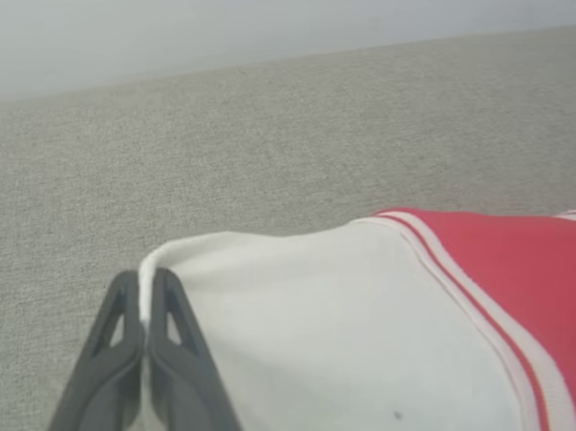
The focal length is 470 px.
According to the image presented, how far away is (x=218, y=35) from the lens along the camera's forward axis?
522 mm

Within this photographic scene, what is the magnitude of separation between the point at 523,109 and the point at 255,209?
0.657 feet

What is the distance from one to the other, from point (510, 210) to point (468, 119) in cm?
8.3

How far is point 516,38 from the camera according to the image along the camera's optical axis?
440mm

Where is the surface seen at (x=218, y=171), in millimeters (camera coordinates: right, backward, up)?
(-42, -285, 27)

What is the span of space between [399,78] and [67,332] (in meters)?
0.29

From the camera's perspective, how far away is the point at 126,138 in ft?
1.00

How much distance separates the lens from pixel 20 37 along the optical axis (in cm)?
44.6

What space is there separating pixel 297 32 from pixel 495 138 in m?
0.30

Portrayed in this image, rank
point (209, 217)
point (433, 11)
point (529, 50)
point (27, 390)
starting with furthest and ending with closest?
point (433, 11) → point (529, 50) → point (209, 217) → point (27, 390)

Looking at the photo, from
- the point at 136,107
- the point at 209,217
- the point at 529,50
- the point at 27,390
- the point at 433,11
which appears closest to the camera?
the point at 27,390

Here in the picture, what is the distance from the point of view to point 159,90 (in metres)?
0.36

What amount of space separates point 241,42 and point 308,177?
0.31 meters

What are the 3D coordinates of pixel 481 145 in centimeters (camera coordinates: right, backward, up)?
(11.2, -31.9, 4.1)

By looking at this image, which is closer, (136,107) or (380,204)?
(380,204)

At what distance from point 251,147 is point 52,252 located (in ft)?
0.46

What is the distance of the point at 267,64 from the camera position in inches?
15.40

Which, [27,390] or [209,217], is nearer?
[27,390]

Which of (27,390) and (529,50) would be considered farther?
(529,50)

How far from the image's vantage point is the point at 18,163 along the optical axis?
28.2cm

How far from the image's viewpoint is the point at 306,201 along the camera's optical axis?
271 millimetres

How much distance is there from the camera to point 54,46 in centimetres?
46.5

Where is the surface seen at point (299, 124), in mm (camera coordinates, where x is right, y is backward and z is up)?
(6, -326, 60)
